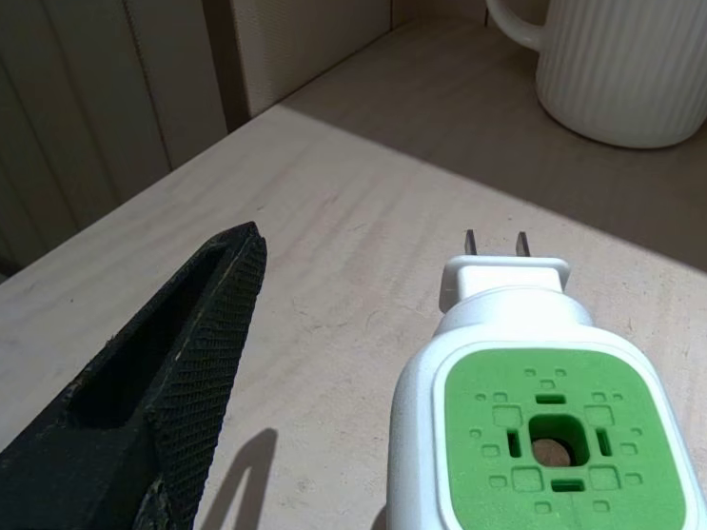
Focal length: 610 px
Give the depth of the point at (x=87, y=326) relative to the camera.
Answer:
about 21.6 centimeters
Find out if the point at (x=573, y=243) is farther than 46 centimeters from the camera
Answer:
no
Taking the point at (x=599, y=455) as the reference, how far behind it is the point at (x=475, y=122) in depth?
Answer:
about 21.9 centimeters
is the point at (x=640, y=518) more distant from the lens than the point at (x=45, y=336)
Answer:
no
How far off is the point at (x=237, y=167) from whoever took this picture?
Answer:
about 27.8 centimeters
What is the direct line distance between the point at (x=87, y=326) and the point at (x=640, y=518)?
Answer:
about 18.7 centimeters
